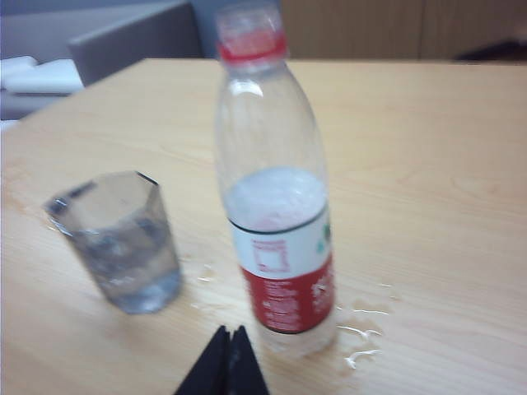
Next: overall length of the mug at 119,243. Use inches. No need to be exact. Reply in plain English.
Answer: The real-world length of the mug at 119,243 comes to approximately 5 in.
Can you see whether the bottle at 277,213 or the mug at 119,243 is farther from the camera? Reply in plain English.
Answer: Of the bottle at 277,213 and the mug at 119,243, the one farther from the camera is the mug.
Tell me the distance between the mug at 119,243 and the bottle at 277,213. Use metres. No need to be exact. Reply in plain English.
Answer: The distance of the mug at 119,243 from the bottle at 277,213 is about 0.14 m.
